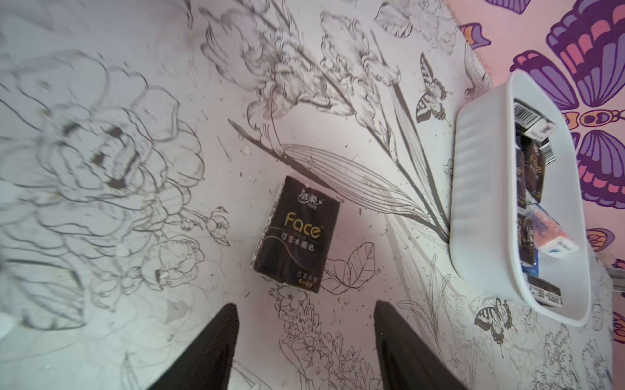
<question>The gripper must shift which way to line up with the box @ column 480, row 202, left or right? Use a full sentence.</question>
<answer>To grasp the box @ column 480, row 202, the jaws have to slide right.</answer>
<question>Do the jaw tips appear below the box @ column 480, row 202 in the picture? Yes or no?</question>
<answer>Yes.</answer>
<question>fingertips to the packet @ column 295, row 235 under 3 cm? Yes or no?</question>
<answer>No</answer>
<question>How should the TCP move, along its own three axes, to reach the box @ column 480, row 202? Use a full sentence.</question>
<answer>Go 17.4 cm to the right, 2.0 cm down and 13.1 cm forward.</answer>
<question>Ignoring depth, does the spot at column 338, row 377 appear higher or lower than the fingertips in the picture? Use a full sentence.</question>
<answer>In the picture, the spot at column 338, row 377 appears lower than the fingertips.</answer>
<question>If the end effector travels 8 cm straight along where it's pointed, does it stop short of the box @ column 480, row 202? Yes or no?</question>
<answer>Yes</answer>
